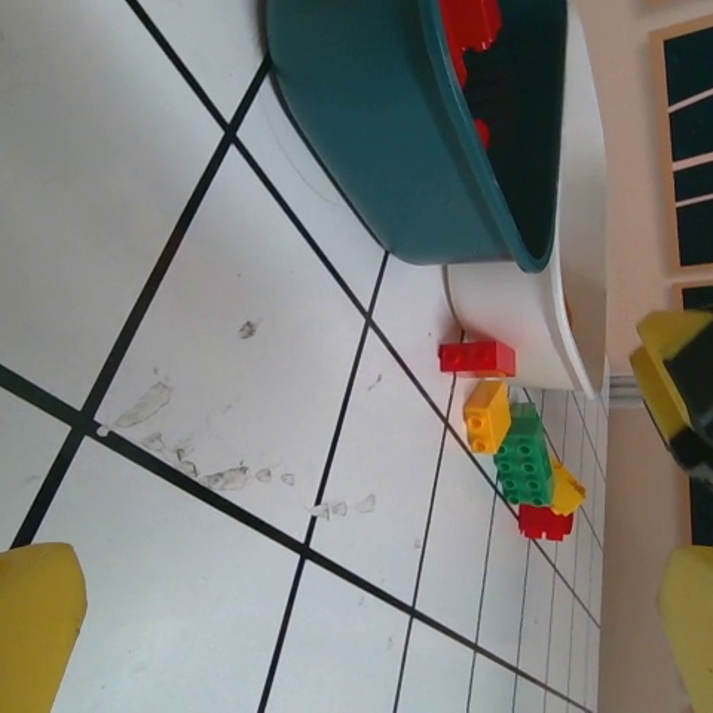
Question: With the camera held level facing north, which way from centre lies the green lego at pixel (525, 474), west or east?
Answer: east

Question: Does moving the green lego at pixel (525, 474) to the image centre require decreasing its x-coordinate?
Answer: yes

